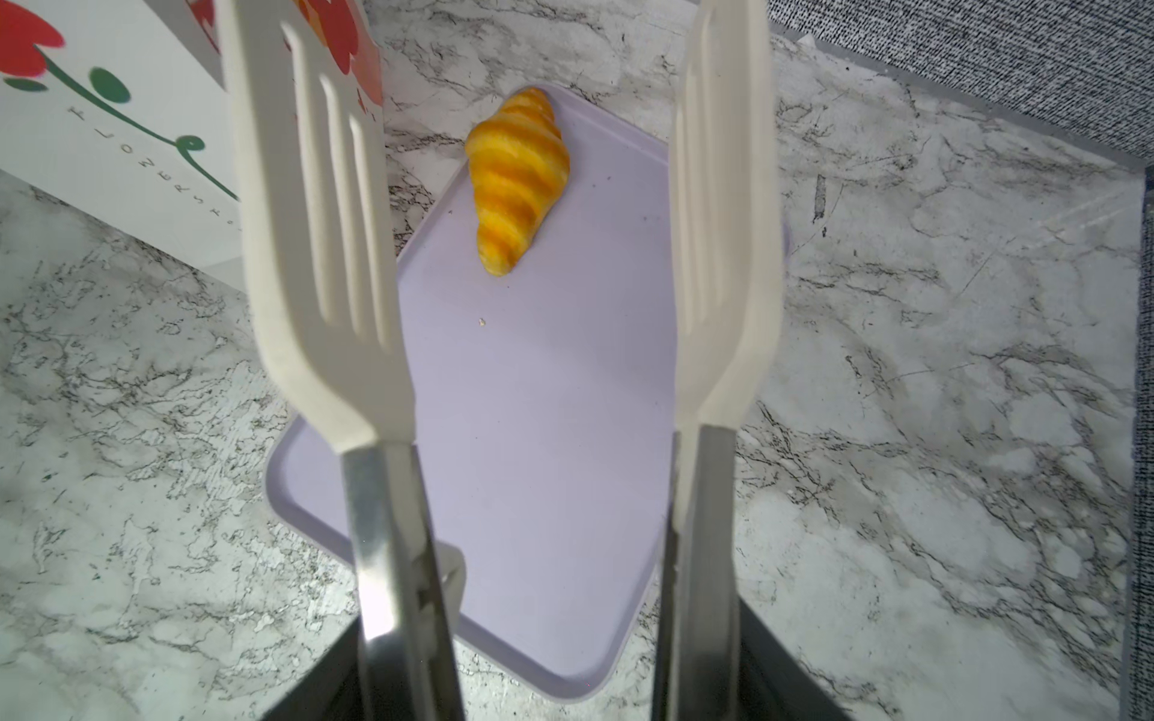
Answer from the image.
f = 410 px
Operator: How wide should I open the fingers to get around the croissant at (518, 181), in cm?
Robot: 7.4 cm
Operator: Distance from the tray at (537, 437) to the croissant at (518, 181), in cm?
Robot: 17.7 cm
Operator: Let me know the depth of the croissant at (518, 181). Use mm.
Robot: 296 mm
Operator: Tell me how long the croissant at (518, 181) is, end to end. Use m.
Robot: 0.114 m
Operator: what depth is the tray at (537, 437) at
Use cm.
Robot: 29.9 cm
